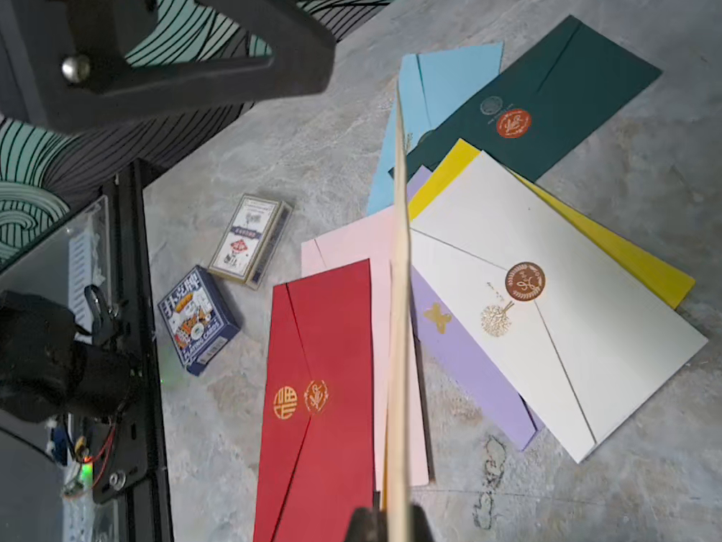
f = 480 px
From the camera's view, does putting your hand on the left side of the red envelope seen at x=316, y=482 and pushing move the red envelope seen at x=316, y=482 toward the white envelope seen at x=594, y=344?
Answer: yes
To drag the white envelope seen at x=594, y=344 away from the red envelope seen at x=316, y=482, should I pull it rightward in the picture?
Answer: yes
